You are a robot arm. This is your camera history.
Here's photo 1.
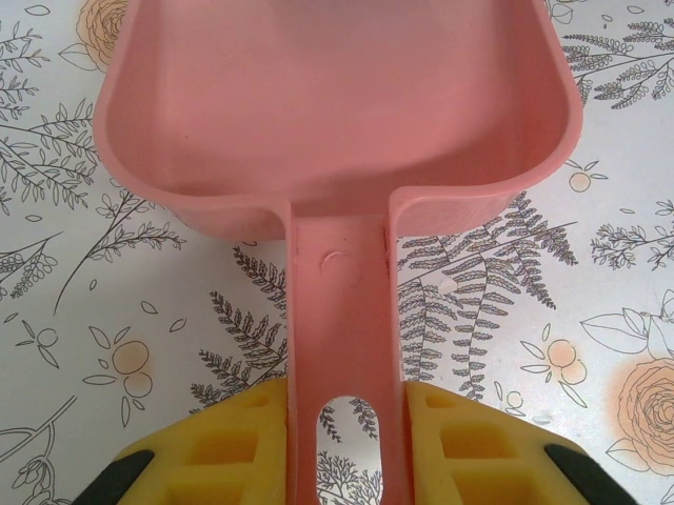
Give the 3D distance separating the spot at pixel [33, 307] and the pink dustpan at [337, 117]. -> 129 mm.
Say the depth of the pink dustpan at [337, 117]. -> 148 mm.
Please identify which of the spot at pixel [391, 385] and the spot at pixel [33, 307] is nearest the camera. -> The spot at pixel [391, 385].
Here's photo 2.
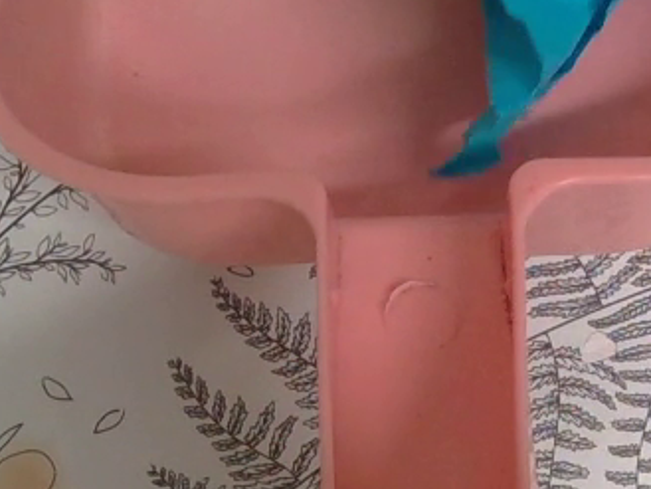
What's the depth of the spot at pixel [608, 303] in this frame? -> 154 mm.
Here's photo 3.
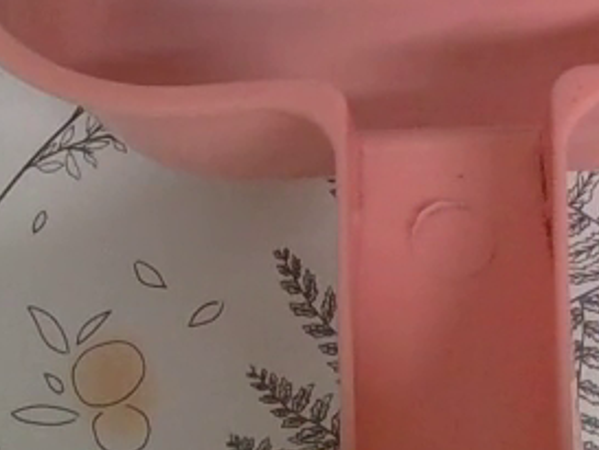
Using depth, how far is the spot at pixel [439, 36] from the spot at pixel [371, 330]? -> 62 mm.
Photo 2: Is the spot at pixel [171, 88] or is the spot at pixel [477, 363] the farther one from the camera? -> The spot at pixel [171, 88].
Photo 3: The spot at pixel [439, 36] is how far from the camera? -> 138 mm.
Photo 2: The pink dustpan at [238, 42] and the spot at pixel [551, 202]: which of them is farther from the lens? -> The pink dustpan at [238, 42].
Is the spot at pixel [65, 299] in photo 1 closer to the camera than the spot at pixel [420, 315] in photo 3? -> No.
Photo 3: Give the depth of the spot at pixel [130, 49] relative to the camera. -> 147 mm.
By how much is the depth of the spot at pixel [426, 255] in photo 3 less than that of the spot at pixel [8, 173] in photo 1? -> 54 mm.
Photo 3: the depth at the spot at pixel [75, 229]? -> 161 mm.
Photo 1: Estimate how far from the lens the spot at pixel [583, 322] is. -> 152 mm.
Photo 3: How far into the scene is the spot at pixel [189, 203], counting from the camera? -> 159 mm.
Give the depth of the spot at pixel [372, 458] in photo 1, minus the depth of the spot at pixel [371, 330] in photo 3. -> 47 mm.
